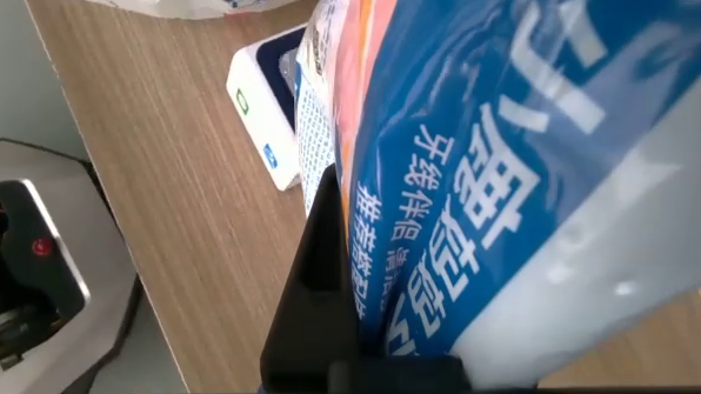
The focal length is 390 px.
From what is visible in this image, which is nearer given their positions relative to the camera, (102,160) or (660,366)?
(102,160)

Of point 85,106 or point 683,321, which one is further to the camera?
point 683,321

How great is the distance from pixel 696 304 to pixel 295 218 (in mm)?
429

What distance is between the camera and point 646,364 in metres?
0.372

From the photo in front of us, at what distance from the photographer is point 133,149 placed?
0.865ft

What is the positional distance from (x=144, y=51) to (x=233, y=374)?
0.794ft

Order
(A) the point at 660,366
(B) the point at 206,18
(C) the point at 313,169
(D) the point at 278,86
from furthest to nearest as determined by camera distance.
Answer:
(A) the point at 660,366, (B) the point at 206,18, (D) the point at 278,86, (C) the point at 313,169

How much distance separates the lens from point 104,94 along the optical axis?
264 millimetres

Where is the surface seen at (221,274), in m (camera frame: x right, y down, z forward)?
(-0.090, 0.054, 0.266)

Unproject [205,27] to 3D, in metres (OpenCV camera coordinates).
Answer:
(-0.115, -0.134, 0.297)

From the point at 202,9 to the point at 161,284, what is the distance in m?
0.196

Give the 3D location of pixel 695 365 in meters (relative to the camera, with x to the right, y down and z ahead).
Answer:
(0.346, 0.169, 0.391)

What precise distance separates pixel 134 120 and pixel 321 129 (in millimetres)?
216

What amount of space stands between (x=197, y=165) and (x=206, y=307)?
0.101 m

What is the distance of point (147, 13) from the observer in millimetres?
276

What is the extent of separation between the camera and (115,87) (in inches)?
10.53

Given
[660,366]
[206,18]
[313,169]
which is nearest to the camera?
[313,169]

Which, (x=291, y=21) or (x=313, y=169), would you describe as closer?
(x=313, y=169)

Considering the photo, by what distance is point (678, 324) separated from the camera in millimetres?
395

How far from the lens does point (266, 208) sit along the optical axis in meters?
0.285

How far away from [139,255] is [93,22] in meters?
0.174

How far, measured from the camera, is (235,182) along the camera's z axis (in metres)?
0.282

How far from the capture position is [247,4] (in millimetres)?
257
